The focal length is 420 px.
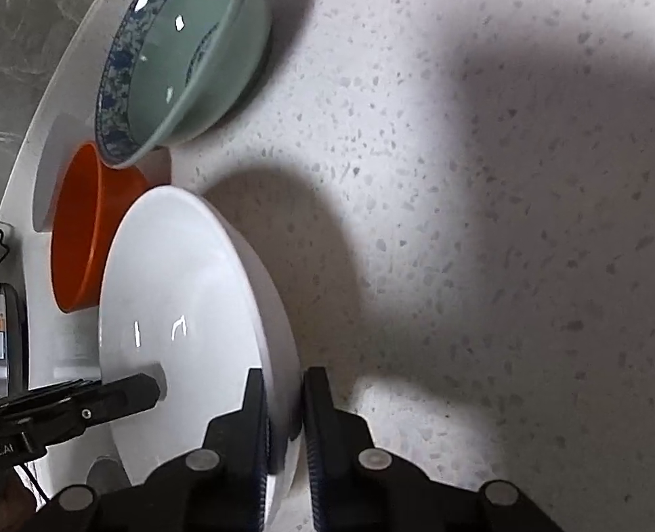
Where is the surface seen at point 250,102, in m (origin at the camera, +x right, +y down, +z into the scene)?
(-0.037, -0.083, 0.196)

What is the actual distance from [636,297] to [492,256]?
46 millimetres

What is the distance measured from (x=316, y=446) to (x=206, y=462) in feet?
0.08

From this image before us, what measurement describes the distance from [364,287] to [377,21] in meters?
0.11

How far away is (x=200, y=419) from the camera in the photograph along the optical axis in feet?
0.56

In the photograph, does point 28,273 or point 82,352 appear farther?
point 28,273

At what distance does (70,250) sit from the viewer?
0.829ft

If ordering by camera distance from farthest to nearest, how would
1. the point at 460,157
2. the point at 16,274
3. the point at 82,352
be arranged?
the point at 16,274 > the point at 82,352 > the point at 460,157

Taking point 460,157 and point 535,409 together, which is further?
point 460,157

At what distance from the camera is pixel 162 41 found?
0.739 feet

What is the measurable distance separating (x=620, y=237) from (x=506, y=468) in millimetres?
74

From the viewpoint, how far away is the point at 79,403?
0.14 metres

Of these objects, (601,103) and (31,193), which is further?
(31,193)

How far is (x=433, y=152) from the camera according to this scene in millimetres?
133

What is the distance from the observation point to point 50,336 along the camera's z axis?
16.11 inches

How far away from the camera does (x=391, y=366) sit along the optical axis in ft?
0.45

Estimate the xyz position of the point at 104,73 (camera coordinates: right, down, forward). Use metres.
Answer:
(-0.138, -0.125, 0.216)

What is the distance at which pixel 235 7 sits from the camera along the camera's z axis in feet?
0.43

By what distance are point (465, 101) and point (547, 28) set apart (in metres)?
0.04

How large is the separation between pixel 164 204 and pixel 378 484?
12.7 centimetres

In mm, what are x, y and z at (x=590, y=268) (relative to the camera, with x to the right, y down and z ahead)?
(73, 0, 99)

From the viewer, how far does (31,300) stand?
497mm

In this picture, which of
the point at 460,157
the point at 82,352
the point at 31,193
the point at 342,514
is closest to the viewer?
the point at 342,514
